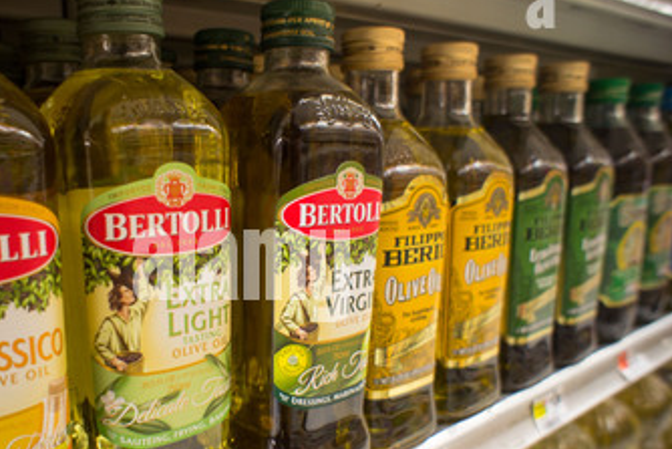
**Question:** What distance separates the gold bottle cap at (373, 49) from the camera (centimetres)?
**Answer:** 38.4 cm

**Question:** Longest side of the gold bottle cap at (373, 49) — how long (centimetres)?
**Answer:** 3.3 cm

